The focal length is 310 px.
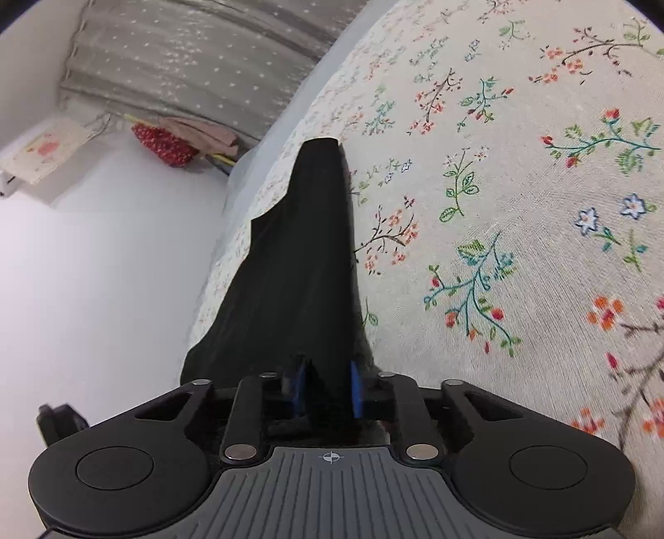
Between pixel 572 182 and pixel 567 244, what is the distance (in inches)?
0.95

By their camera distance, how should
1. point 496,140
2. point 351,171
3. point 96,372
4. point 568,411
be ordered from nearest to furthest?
point 568,411, point 496,140, point 351,171, point 96,372

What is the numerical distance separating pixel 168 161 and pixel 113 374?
1742mm

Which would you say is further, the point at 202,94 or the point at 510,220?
the point at 202,94

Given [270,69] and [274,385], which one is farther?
[270,69]

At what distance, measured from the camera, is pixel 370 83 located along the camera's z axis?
1.012 feet

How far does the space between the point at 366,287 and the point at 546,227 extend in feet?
0.338

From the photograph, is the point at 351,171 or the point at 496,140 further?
the point at 351,171

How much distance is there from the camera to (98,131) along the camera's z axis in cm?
178.2

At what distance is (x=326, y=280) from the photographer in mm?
179

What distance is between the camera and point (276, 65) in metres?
1.747

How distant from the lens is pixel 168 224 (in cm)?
188.9

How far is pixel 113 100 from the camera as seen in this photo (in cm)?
177.3

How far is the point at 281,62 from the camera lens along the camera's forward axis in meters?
1.735

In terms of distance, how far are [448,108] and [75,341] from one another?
168.2 cm

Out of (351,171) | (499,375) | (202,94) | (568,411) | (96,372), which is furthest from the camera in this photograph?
(202,94)

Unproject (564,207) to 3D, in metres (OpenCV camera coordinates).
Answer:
(0.078, -0.028, 0.083)

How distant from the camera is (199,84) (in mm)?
1809

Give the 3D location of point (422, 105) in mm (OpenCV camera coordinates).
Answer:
(61, -130, 188)

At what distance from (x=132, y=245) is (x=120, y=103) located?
1.449 metres

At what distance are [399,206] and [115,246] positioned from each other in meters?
1.953

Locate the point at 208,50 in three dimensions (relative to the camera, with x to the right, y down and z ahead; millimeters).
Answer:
(-931, -1726, 1610)

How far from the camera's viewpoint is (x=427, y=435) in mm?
62
